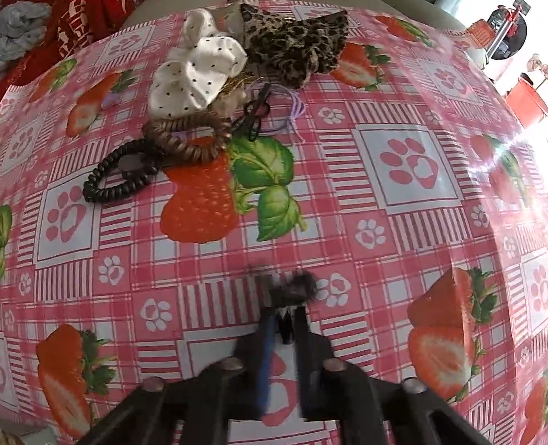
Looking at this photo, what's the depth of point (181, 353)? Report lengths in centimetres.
11.7cm.
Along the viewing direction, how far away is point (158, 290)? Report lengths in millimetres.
129mm.
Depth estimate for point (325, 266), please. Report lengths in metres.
0.137m.
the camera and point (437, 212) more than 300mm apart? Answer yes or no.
No.
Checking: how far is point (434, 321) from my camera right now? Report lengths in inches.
4.9in.
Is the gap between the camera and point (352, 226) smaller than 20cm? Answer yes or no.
Yes.
